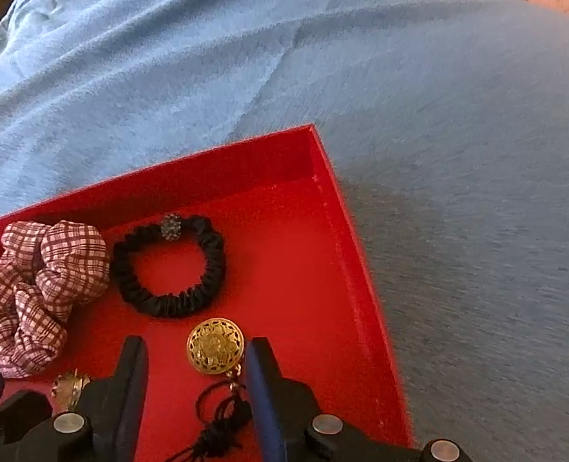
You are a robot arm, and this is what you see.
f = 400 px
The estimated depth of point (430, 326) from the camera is 16 cm.
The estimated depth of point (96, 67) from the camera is 29 cm.
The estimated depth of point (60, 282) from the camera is 15 cm.
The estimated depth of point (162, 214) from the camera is 20 cm.
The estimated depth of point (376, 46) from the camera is 27 cm.
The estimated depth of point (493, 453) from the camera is 13 cm.
